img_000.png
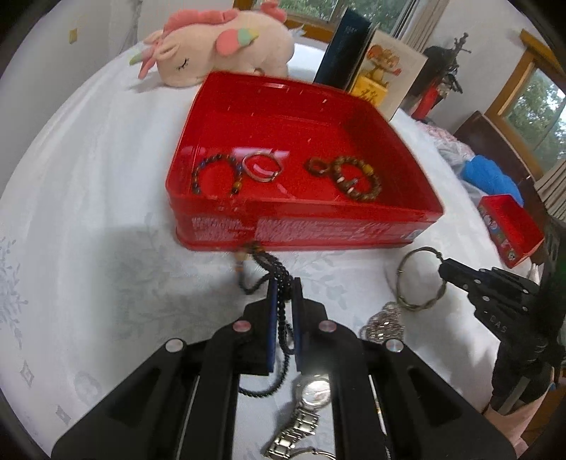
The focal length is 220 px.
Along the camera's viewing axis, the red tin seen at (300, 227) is 6 inches out.
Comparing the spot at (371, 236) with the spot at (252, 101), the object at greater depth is the spot at (252, 101).
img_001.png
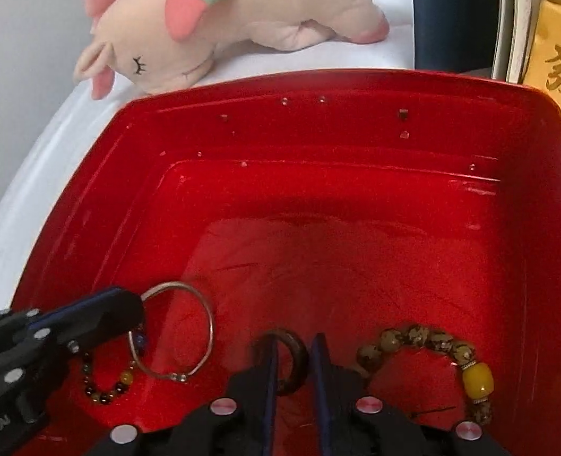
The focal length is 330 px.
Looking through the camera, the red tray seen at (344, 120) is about 6 inches away.
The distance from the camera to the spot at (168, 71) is 11 inches.
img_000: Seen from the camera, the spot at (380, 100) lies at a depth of 14 inches.
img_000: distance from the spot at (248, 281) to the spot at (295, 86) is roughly 11 inches
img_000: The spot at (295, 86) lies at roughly 10 inches from the camera.
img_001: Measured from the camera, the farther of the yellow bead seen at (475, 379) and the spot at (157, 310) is the spot at (157, 310).
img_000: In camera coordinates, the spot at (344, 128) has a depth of 13 inches.
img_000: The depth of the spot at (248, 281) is 7 inches.
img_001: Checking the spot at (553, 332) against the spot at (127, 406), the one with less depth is the spot at (553, 332).
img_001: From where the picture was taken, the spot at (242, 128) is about 7 inches away.
